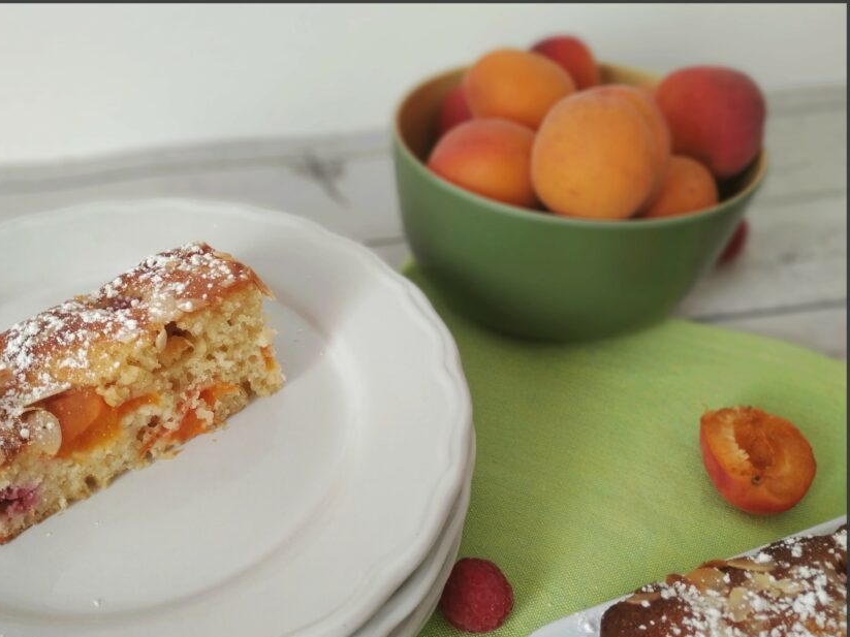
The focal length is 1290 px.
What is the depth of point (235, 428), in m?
0.455
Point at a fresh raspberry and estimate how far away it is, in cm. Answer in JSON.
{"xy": [476, 596], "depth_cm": 40.3}
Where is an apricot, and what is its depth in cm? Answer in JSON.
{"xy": [594, 158], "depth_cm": 45.0}
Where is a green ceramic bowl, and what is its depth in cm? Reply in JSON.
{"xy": [546, 246], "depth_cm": 47.3}
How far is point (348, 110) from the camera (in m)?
0.665
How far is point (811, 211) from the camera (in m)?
0.611
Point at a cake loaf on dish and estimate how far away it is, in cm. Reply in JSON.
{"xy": [93, 389], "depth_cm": 43.2}
